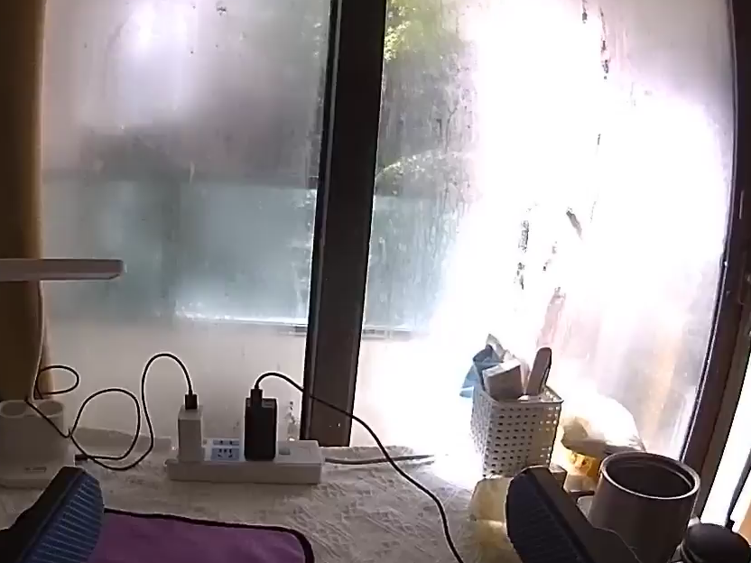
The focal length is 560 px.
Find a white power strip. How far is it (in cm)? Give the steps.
Position in the image: (299, 459)
Opposite edges: (167, 459), (321, 463)
Size in pixels = sqrt((321 - 167)^2 + (463 - 459)^2) = 154 px
Actual size: about 18.9 cm
Depth = focal length * actual size / size in pixels = 560 * 18.9 / 154 = 68.7 cm
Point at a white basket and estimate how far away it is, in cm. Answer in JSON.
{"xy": [514, 435], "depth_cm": 64.6}
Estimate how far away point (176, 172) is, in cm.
80.2
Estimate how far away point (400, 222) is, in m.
0.819
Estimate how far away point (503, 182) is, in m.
0.820
